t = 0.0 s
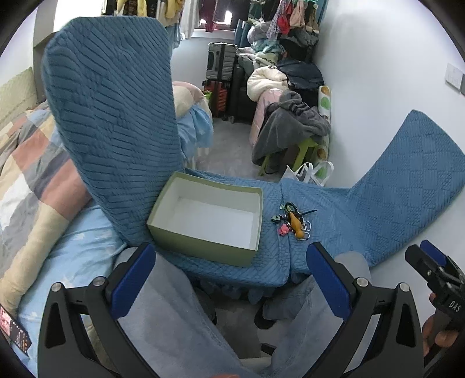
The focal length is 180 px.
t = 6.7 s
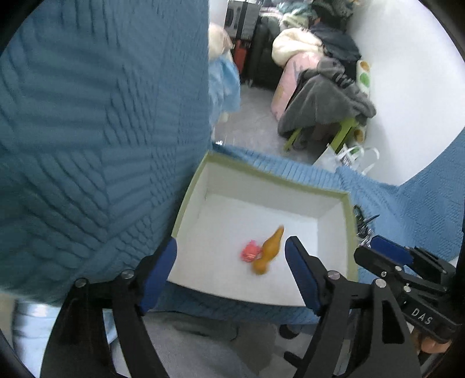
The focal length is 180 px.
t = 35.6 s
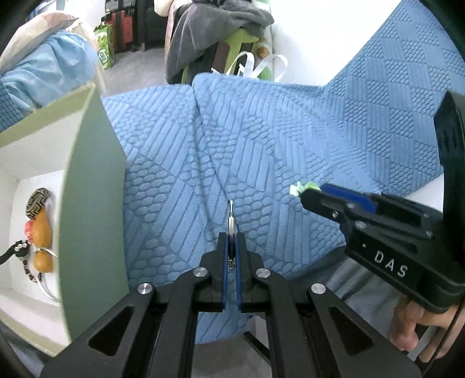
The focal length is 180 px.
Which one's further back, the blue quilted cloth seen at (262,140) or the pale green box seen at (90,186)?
blue quilted cloth
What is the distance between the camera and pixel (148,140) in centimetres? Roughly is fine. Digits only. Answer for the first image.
35
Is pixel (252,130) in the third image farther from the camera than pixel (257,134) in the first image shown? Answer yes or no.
no
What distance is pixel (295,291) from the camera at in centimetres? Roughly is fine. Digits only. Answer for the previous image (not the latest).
26
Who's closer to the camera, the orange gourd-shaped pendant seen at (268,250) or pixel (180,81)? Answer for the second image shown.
pixel (180,81)
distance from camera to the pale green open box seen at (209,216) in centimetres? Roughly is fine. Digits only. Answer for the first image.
51
